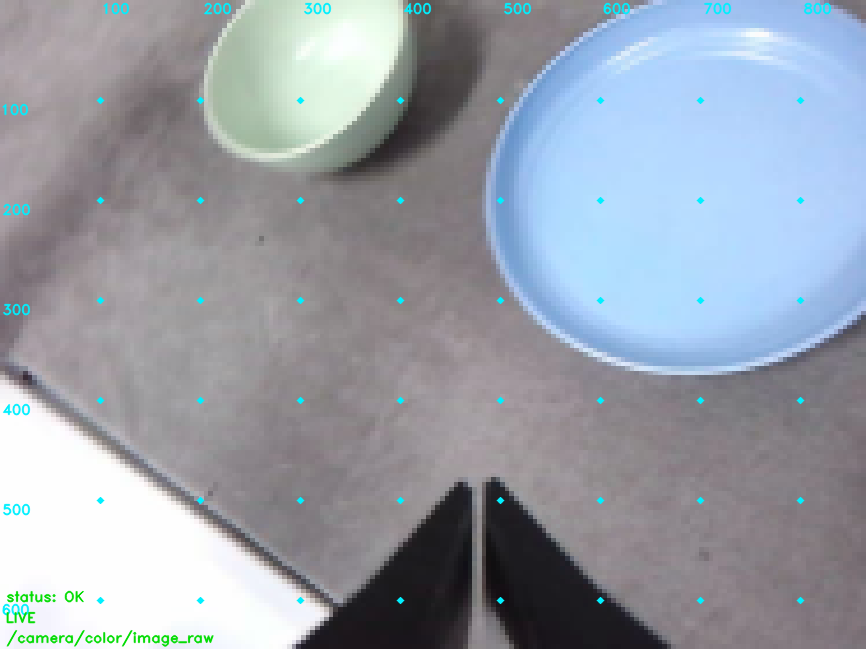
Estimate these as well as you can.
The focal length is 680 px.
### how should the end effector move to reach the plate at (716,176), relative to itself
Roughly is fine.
5 inches to the right, 1 inch up and 10 inches forward

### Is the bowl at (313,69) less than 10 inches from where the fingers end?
No

